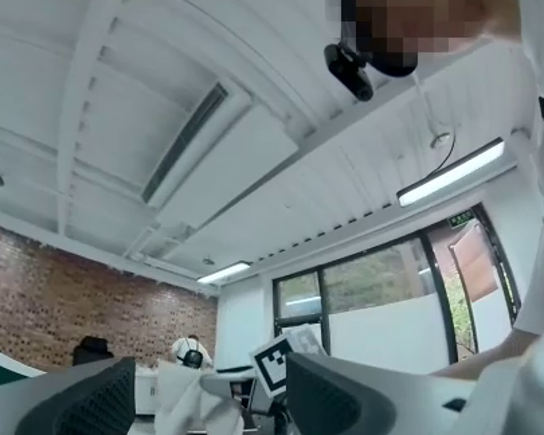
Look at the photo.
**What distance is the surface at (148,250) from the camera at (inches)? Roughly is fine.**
I'd estimate 134 in.

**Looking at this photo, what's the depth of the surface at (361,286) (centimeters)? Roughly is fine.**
It's roughly 331 cm from the lens.

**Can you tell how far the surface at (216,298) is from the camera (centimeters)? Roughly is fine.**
The depth is 472 cm.

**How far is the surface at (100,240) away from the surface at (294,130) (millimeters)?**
3587 mm or so.

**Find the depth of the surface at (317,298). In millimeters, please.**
Maybe 3599 mm.

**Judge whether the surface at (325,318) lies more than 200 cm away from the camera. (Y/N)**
Y

